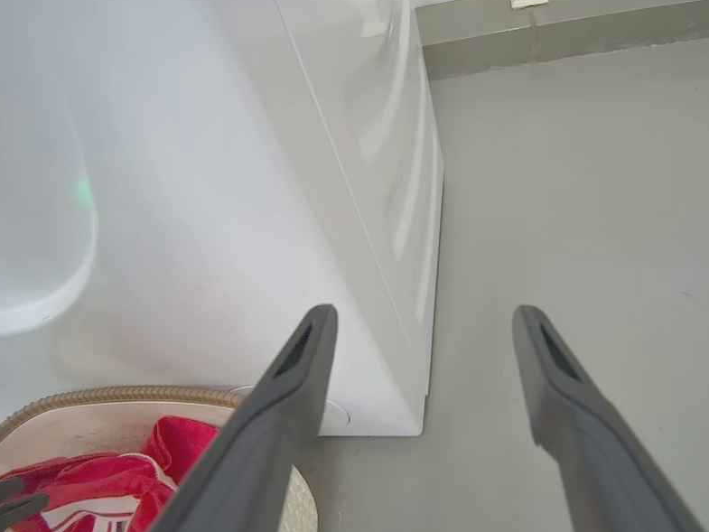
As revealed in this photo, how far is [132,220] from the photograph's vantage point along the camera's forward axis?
0.246 metres

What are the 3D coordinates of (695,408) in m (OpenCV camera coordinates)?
(0.320, 0.135, 0.374)

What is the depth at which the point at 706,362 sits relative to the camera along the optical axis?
0.398 meters

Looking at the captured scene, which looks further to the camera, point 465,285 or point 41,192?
point 465,285

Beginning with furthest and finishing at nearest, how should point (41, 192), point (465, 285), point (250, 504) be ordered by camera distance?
point (465, 285), point (41, 192), point (250, 504)

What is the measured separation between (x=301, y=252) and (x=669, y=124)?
721mm

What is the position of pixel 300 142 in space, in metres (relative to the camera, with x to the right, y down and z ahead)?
(-0.025, -0.057, 0.212)

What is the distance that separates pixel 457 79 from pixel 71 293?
35.12 inches

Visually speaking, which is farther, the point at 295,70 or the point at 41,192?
the point at 41,192

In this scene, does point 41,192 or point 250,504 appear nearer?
point 250,504

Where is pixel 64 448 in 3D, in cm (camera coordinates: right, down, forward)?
(-27.9, 17.6, 45.0)

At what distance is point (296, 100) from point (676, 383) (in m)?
0.434

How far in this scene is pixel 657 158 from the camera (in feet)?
2.034

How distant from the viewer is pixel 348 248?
262mm

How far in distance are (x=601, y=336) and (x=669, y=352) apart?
0.068 m

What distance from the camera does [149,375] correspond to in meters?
0.388

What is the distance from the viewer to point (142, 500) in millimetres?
355

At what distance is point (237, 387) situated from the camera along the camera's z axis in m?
0.380

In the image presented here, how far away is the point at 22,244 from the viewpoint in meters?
0.312

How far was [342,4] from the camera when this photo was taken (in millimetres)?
280

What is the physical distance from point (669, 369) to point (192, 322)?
44.0cm

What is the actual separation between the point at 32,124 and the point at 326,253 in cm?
15.5

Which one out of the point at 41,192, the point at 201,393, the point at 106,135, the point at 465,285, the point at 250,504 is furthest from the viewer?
the point at 465,285
